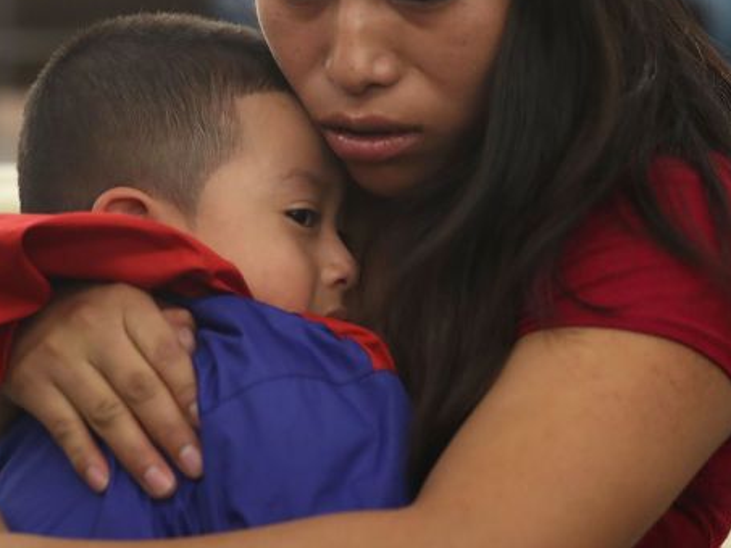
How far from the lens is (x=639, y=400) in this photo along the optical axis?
0.92m

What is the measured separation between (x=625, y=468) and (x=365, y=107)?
0.25 meters

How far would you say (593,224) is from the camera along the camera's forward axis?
0.97 m

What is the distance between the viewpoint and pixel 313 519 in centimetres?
89

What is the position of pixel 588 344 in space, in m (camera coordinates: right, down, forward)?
(0.11, 0.03, 0.93)

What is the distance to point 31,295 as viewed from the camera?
38.4 inches

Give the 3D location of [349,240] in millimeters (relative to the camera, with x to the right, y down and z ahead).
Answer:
(-10, -20, 1128)

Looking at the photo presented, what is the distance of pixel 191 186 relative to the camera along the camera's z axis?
1066 millimetres

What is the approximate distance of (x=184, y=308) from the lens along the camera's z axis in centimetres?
100

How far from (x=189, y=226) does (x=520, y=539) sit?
298 millimetres

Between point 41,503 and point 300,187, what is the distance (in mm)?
239

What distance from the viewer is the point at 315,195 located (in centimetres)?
108

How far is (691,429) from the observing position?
3.06 ft

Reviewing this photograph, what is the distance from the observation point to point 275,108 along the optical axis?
3.56 feet

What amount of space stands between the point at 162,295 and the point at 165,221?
7cm

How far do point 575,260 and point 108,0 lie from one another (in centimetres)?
782

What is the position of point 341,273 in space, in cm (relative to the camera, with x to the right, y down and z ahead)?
(-1, 0, 107)

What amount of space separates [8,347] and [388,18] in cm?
26
